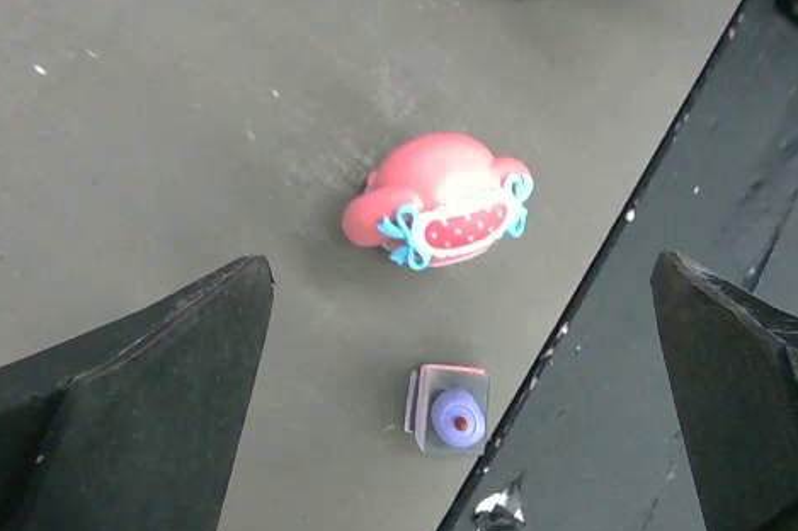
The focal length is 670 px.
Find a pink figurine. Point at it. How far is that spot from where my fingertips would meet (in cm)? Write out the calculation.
Where the fingertips would meet: pixel (458, 272), depth ≈ 14.9 cm
Pink figurine: pixel (439, 201), depth ≈ 18.5 cm
Ahead = object depth − fingertip depth = 18.5 − 14.9 = 3.6 cm
Right of the fingertips ≈ -0.5 cm
Down from the fingertips ≈ -1.5 cm
Distance = √(ahead² + right² + down²) = √(3.6² + (-0.5)² + (-1.5)²) = 3.9 cm
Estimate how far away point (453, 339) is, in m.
0.233
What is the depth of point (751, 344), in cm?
9.7
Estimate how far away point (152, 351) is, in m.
0.095
